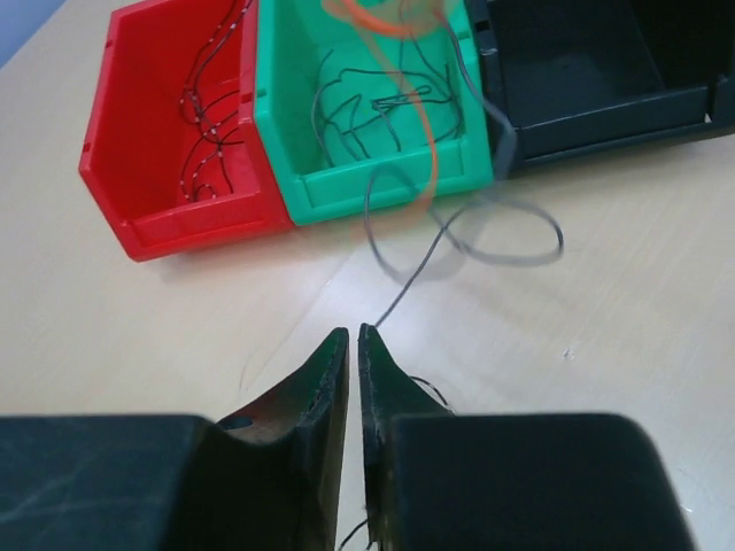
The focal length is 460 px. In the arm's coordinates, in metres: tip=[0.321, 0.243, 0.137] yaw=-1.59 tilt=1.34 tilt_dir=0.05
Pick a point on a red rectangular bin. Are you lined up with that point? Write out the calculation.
Red rectangular bin: pixel (175, 192)
Where the gripper would land if it went straight down: (418, 400)
Error right in the image ≈ -0.175 m
Error up in the image ≈ 0.164 m
Image right, in the arm's axes = (cos(yaw), sin(yaw)) = (cos(-1.59), sin(-1.59)) = (-0.019, -1.000)
Image up, in the arm's axes = (-sin(yaw), cos(yaw)) = (1.000, -0.019)
Move = error right × image right + error up × image up = -0.175 × (-0.019, -1.000) + 0.164 × (1.000, -0.019) = (0.167, 0.172) m
Target = tip + move = (0.321, 0.243) + (0.167, 0.172) = (0.488, 0.415) m
Distance to move = √(0.167² + 0.172²) = 0.240 m
Lined up (within 0.02 m)? 0.240 ≥ 0.02, so no
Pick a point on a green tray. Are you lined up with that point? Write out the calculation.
Green tray: pixel (307, 48)
Where the gripper would land if it went straight down: (418, 400)
Error right in the image ≈ -0.059 m
Error up in the image ≈ 0.246 m
Image right, in the arm's axes = (cos(yaw), sin(yaw)) = (cos(-1.59), sin(-1.59)) = (-0.019, -1.000)
Image up, in the arm's axes = (-sin(yaw), cos(yaw)) = (1.000, -0.019)
Move = error right × image right + error up × image up = -0.059 × (-0.019, -1.000) + 0.246 × (1.000, -0.019) = (0.247, 0.054) m
Target = tip + move = (0.321, 0.243) + (0.247, 0.054) = (0.568, 0.297) m
Distance to move = √(0.247² + 0.054²) = 0.253 m
Lined up (within 0.02 m)? 0.253 ≥ 0.02, so no
